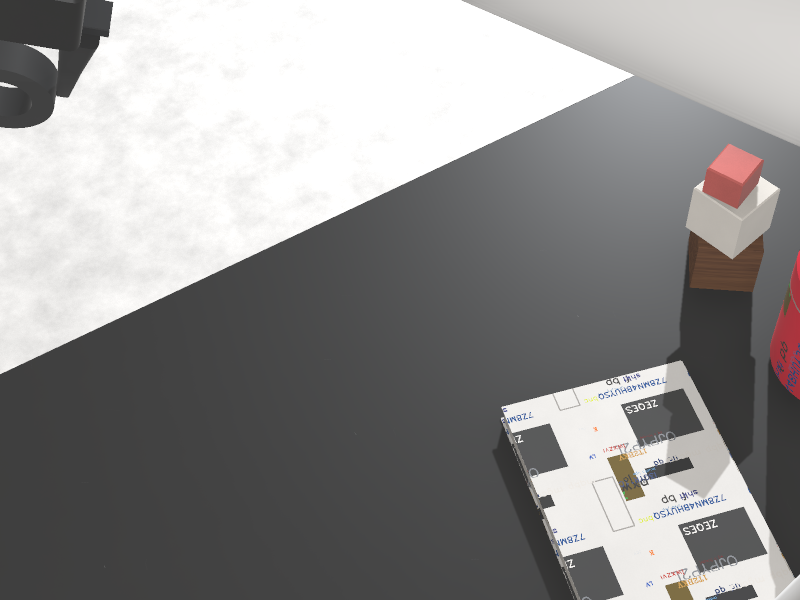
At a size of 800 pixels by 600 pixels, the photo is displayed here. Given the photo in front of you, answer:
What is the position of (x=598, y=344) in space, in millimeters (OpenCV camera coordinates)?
(135, 30, 970)

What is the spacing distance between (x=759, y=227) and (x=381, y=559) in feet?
1.106

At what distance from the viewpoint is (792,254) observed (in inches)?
40.02

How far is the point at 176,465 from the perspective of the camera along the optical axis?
0.917 m

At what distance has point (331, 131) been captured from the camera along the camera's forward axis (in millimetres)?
2159

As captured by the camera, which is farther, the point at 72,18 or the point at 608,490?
the point at 608,490

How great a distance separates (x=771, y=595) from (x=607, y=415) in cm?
15.3

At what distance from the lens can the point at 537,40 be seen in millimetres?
2277

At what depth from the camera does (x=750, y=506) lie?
87.5cm

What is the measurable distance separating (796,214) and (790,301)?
0.159 meters

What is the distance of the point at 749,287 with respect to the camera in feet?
3.255

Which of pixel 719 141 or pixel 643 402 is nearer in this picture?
pixel 643 402

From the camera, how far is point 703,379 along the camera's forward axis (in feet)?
3.120

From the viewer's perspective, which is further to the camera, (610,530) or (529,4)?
(610,530)

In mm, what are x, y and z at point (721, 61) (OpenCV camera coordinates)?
(65, -48, 289)

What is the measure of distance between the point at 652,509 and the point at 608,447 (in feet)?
0.165

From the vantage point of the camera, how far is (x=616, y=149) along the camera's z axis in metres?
1.084
